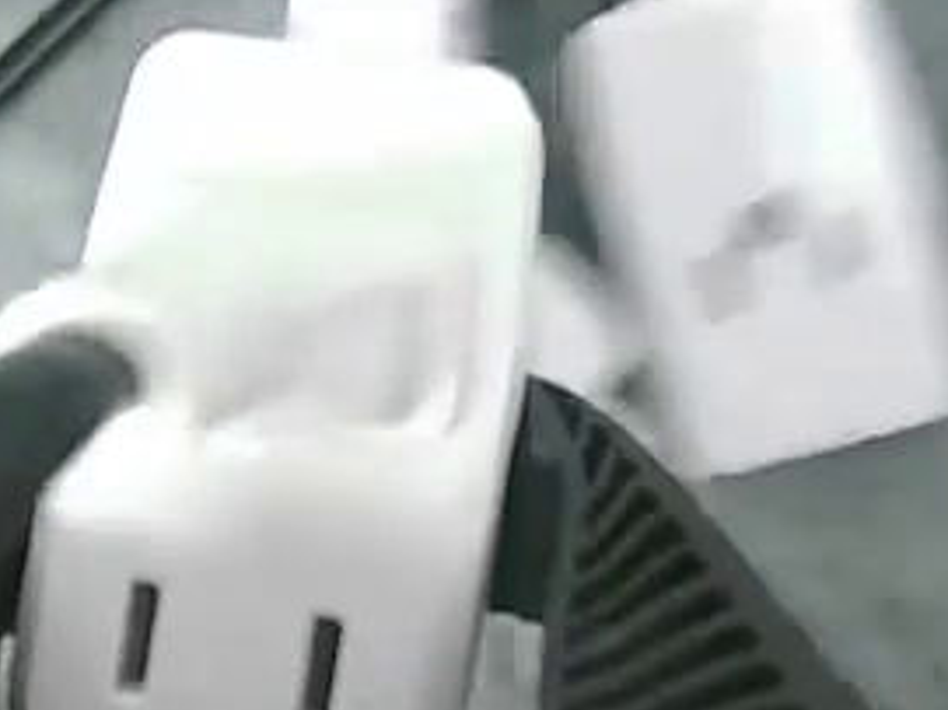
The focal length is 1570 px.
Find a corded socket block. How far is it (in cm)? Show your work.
Pixel: (260, 554)
Edge pixels: (143, 358), (512, 420)
Apparent span = sqrt((512 - 143)**2 + (420 - 358)**2) = 374 px
Actual span ~ 2.5 cm
Depth = focal length * actual span / apparent span = 1570 * 2.5 / 374 = 10.5 cm
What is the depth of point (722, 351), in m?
0.176
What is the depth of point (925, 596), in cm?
18.1
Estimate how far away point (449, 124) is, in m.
0.111
